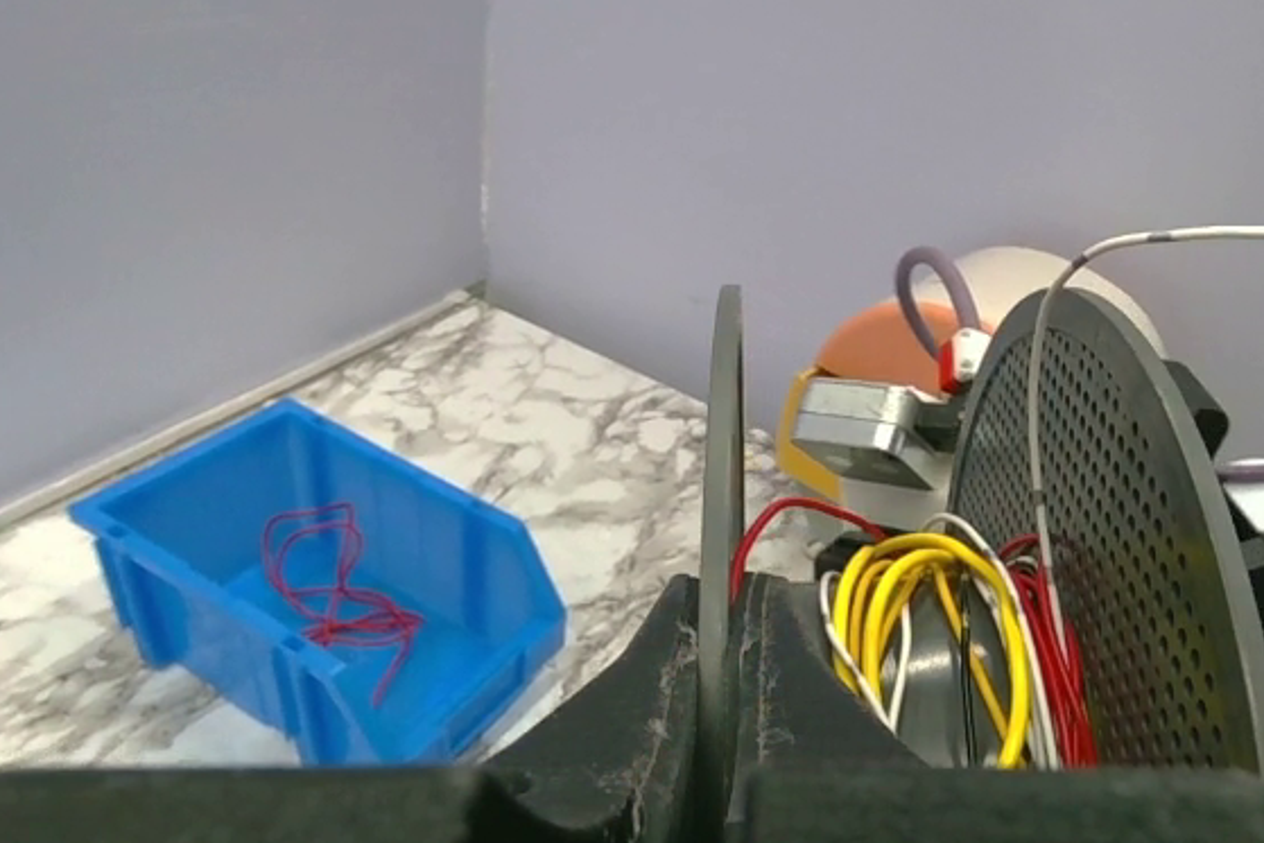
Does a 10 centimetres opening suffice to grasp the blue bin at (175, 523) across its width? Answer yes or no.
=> no
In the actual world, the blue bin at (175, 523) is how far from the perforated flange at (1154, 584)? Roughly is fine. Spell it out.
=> sixty-three centimetres
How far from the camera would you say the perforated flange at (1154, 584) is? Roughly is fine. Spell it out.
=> fourteen centimetres
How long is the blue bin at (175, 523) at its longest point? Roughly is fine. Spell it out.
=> twenty-six centimetres
